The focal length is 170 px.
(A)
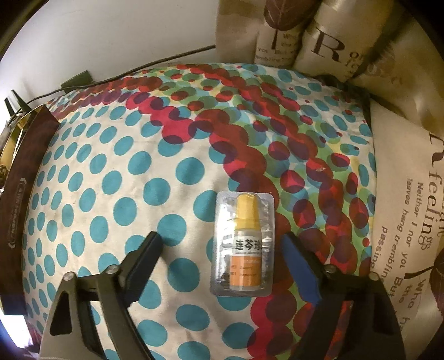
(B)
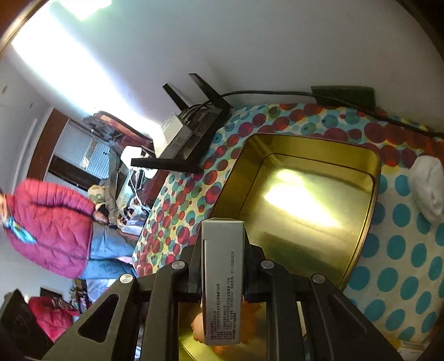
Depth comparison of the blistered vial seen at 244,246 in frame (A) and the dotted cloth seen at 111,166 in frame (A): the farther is the dotted cloth.
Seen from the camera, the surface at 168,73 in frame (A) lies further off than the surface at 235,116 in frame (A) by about 41mm.
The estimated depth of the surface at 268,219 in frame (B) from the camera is 198mm.
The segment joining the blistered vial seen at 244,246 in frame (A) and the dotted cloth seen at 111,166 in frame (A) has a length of 140mm.
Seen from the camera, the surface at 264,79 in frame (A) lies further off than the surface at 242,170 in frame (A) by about 54mm.
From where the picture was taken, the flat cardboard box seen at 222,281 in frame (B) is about 72mm away.
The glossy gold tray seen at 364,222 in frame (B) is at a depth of 123mm.
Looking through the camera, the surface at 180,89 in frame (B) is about 369mm away.
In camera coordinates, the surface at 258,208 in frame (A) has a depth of 121mm.
